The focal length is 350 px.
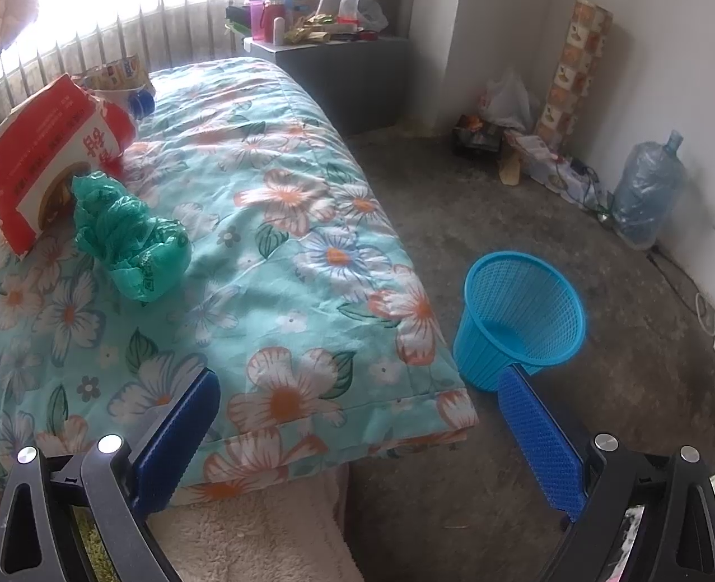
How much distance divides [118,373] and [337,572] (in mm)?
187

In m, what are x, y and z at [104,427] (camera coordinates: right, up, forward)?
(-0.145, -0.080, 0.148)

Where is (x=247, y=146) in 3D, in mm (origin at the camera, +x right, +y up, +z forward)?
(-105, 137, 296)

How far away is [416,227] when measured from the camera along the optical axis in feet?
3.178

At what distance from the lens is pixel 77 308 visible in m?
0.184

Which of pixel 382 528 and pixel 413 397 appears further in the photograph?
pixel 382 528

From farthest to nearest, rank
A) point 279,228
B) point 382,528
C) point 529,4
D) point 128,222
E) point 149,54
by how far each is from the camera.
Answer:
point 149,54 → point 529,4 → point 382,528 → point 279,228 → point 128,222

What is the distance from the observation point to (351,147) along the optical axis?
3.987 feet

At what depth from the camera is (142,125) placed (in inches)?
13.13

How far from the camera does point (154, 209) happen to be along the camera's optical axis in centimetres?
24.1

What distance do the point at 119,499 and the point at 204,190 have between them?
0.848 ft

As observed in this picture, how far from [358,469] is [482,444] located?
0.828 ft

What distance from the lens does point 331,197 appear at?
0.863 ft

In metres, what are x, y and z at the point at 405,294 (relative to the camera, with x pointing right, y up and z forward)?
(0.031, -0.002, 0.225)

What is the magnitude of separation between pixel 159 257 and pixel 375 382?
14.1 centimetres

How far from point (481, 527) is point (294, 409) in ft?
1.882

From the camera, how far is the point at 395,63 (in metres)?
1.113

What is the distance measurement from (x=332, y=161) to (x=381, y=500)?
1.842ft

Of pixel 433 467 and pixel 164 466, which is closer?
pixel 164 466

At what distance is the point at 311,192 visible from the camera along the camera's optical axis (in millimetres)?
264

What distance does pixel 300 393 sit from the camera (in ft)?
0.598

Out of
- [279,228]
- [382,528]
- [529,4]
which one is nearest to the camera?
[279,228]

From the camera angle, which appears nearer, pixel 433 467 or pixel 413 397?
pixel 413 397
